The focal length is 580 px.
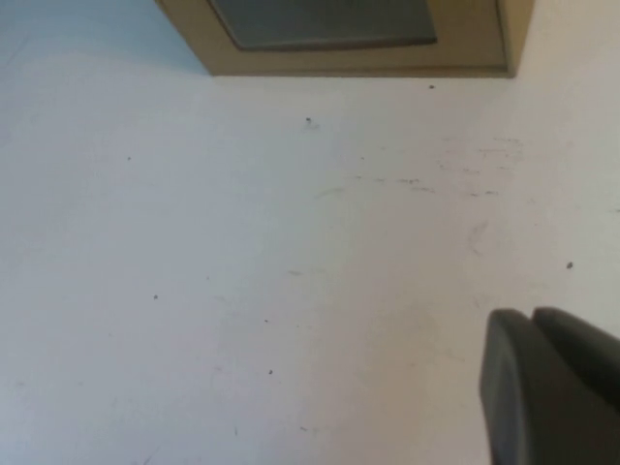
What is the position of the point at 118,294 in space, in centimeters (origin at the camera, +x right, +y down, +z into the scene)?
(-15.3, 4.6, 48.9)

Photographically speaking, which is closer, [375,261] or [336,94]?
[375,261]

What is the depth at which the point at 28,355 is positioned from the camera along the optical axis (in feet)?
1.62

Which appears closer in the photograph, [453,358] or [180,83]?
[453,358]

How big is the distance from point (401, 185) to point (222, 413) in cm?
20.5

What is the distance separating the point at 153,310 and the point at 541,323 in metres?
0.40

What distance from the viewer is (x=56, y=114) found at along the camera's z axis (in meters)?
0.66

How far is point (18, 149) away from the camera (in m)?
0.65

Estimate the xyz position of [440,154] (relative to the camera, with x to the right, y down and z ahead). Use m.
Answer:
(0.101, -0.062, 0.430)

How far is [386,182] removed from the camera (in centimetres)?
43.7

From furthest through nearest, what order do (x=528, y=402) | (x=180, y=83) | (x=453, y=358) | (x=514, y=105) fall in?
(x=180, y=83) → (x=514, y=105) → (x=453, y=358) → (x=528, y=402)

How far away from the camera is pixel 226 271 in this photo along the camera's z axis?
45.5cm

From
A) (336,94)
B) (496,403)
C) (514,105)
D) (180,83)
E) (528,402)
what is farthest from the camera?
(180,83)

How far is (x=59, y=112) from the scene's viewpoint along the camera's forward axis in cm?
65.7

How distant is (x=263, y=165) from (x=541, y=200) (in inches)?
8.77

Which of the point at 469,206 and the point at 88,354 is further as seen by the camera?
the point at 88,354

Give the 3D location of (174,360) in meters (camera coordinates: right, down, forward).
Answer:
(-0.094, 0.090, 0.434)

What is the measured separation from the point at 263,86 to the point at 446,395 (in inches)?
12.91

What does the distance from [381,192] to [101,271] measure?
253 mm

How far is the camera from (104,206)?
55.0 centimetres

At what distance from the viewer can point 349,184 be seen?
45.0cm

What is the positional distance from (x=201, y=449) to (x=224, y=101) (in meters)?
0.32

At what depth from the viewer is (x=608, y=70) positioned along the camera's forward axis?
16.09 inches
